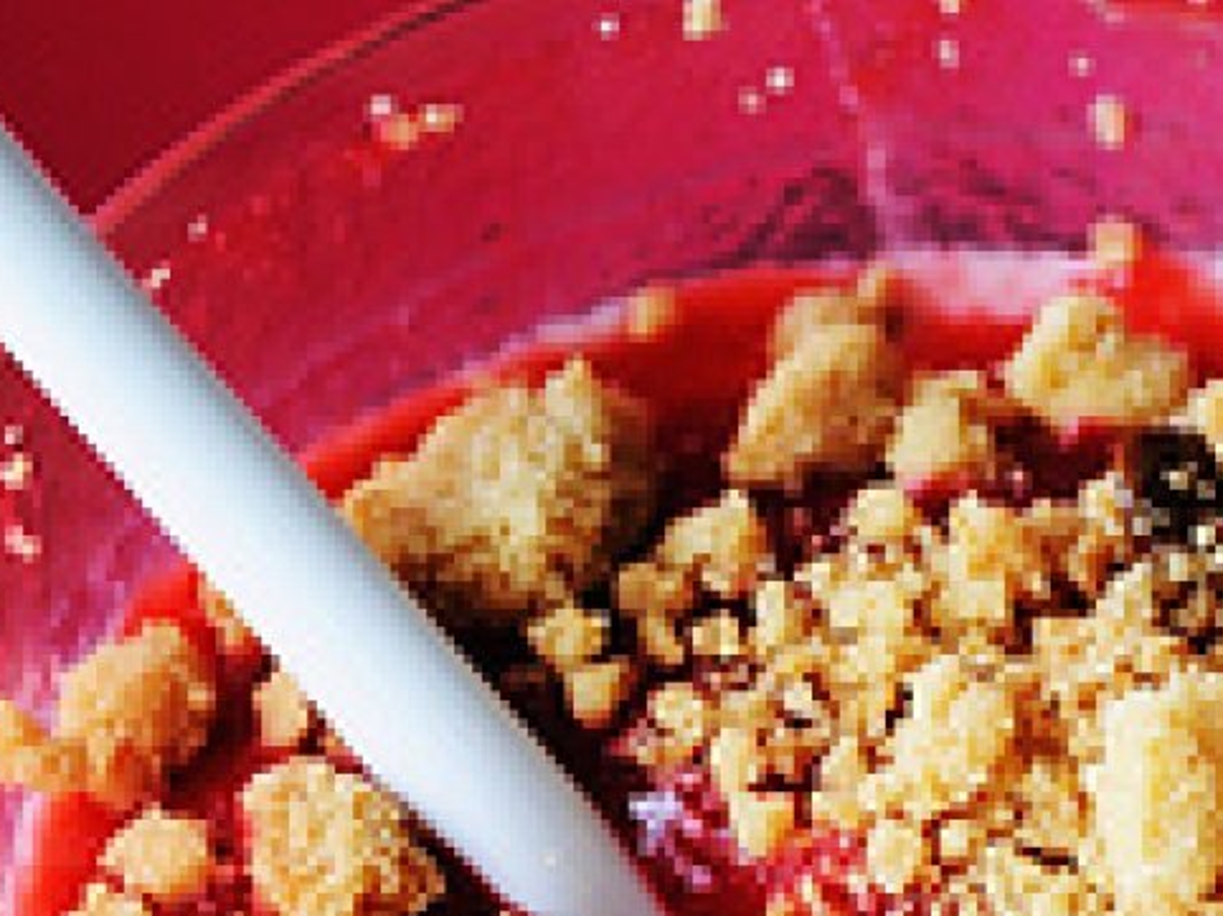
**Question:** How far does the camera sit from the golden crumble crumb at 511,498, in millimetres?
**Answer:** Along the camera's viewing axis, the golden crumble crumb at 511,498 is 298 millimetres out.

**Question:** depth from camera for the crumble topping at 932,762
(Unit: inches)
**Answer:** From the viewpoint of this photo, the crumble topping at 932,762 is 11.0 inches away.

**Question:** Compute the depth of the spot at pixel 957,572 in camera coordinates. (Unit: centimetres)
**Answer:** The distance from the camera to the spot at pixel 957,572 is 28.9 centimetres.

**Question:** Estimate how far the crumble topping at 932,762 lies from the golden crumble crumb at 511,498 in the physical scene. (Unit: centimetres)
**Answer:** Taking depth into account, the golden crumble crumb at 511,498 and the crumble topping at 932,762 are 2.8 centimetres apart.

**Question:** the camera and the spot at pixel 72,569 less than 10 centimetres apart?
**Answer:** no

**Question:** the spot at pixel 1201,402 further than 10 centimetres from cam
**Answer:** yes

